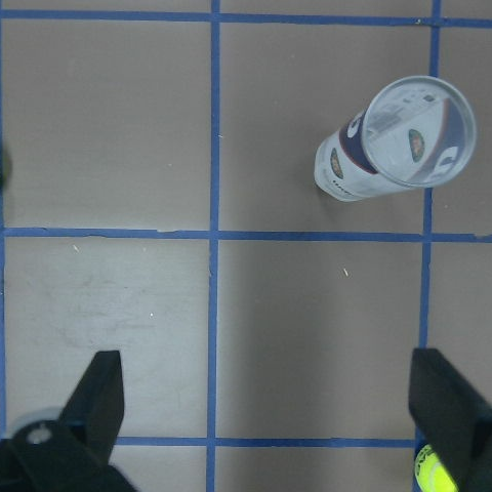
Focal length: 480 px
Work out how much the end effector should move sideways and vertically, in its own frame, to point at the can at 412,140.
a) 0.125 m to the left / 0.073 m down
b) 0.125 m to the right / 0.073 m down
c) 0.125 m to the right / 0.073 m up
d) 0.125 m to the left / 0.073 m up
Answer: c
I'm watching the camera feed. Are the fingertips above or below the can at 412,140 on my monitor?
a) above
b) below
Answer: b
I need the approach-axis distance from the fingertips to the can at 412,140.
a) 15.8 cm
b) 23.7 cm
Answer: b
